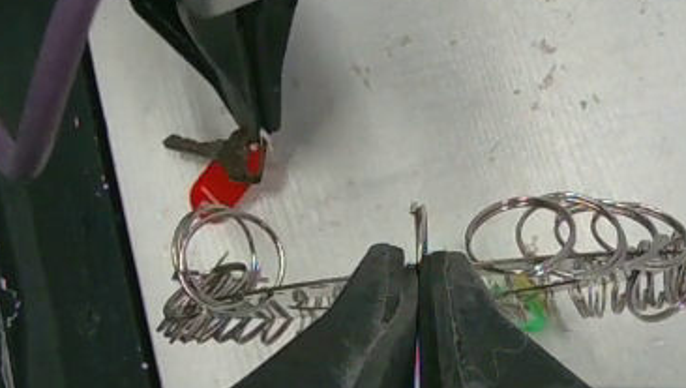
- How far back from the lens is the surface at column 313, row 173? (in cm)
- 38.8 cm
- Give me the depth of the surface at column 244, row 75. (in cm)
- 32.4 cm
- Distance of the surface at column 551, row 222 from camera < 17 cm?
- No
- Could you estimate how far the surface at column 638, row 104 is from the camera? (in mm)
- 368 mm
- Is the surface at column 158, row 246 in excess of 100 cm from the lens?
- No
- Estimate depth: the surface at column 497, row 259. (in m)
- 0.365 m
